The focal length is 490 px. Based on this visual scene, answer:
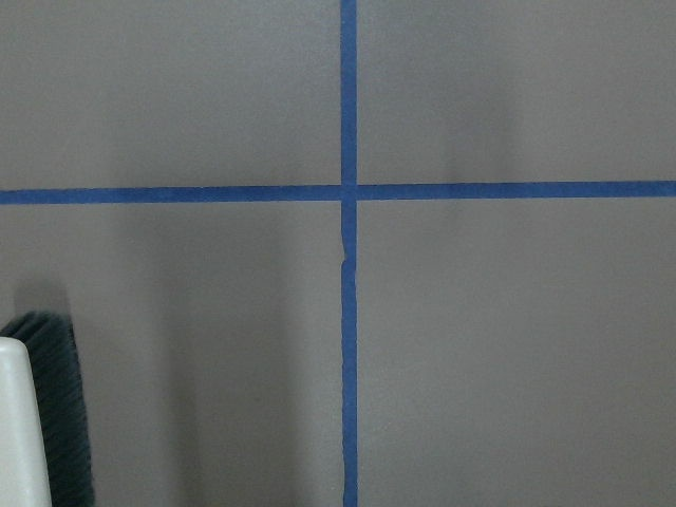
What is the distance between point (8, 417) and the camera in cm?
28.3

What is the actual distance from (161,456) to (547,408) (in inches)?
10.40

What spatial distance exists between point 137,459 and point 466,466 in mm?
225

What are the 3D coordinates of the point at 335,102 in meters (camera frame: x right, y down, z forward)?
(-0.003, -0.094, 0.308)

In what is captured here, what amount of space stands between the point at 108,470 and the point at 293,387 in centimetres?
14.4

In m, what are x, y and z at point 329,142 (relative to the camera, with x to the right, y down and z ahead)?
(-0.007, -0.070, 0.311)

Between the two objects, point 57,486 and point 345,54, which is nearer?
point 345,54

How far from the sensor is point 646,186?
1.004 ft

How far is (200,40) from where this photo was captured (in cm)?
30.8

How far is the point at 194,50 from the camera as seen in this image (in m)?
0.309

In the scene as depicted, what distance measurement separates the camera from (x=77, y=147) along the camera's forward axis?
31.8cm

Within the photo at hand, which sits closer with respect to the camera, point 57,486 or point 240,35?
point 240,35

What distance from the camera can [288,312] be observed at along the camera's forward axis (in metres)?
0.324

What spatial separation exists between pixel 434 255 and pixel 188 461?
0.219 meters

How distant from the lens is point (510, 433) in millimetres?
326

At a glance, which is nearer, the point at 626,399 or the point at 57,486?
the point at 626,399

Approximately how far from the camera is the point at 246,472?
0.336 meters

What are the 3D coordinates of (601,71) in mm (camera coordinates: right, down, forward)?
(162, -111, 300)

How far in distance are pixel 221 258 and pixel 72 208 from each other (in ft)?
0.340

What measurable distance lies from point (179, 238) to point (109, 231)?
1.84 inches

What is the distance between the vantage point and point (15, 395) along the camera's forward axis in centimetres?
28.2
